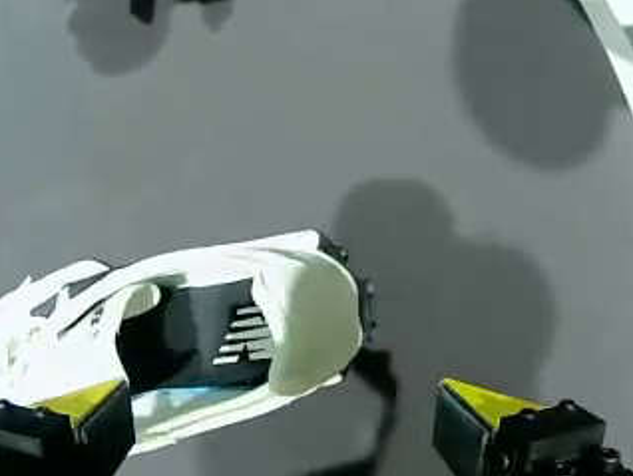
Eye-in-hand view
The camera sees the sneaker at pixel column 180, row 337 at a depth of 22 cm.
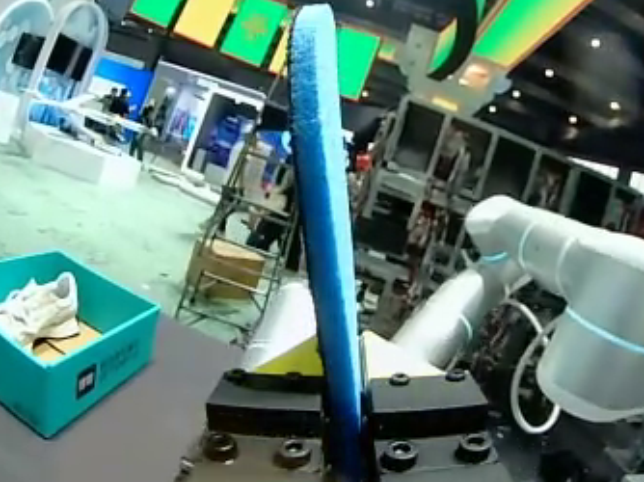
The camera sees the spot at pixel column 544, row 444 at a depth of 229 cm.
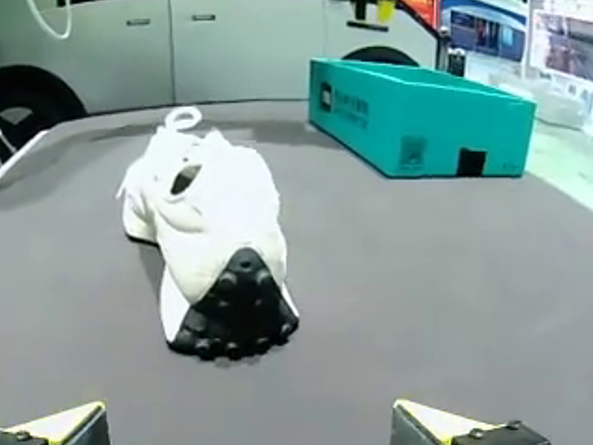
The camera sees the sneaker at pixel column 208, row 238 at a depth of 22 cm.
